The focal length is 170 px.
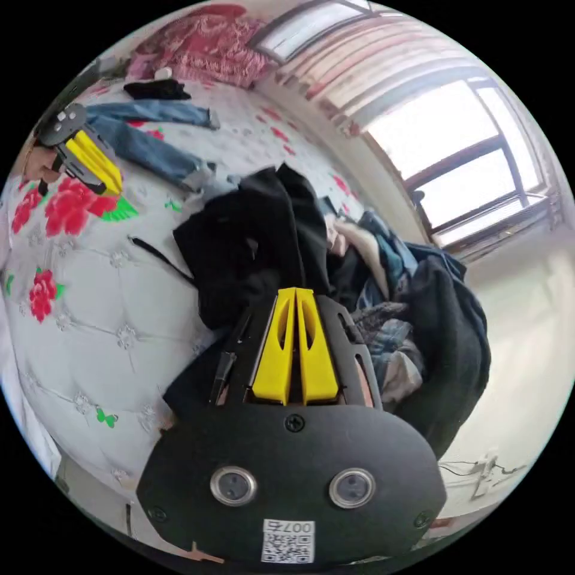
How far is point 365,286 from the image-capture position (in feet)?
1.199

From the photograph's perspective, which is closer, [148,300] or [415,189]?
[148,300]

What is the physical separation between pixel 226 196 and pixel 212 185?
8.7cm

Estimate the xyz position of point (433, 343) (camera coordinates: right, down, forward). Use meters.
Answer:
(0.224, 0.076, 0.196)

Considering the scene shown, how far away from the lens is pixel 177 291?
248mm

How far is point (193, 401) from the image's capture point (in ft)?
0.596

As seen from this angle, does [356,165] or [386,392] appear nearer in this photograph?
[386,392]

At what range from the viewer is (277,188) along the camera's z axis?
0.255 metres

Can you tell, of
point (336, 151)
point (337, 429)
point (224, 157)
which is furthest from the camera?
point (336, 151)

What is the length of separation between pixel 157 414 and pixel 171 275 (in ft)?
0.746

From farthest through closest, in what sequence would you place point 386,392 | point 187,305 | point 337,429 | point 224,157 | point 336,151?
point 336,151, point 224,157, point 187,305, point 386,392, point 337,429

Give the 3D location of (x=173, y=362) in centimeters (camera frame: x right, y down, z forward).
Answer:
(-17.7, 10.4, 21.2)

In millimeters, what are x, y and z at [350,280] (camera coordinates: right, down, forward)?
(138, -31, 355)

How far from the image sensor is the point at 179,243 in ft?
0.842

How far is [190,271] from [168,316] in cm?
8.8

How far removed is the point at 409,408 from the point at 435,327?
5.14 inches

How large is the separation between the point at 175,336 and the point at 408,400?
35.4 cm

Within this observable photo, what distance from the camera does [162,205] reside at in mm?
258

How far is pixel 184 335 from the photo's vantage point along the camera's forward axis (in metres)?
0.236

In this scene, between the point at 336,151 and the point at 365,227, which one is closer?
the point at 365,227

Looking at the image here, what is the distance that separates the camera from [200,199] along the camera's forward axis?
0.319 metres

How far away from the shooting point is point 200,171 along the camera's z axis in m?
0.281
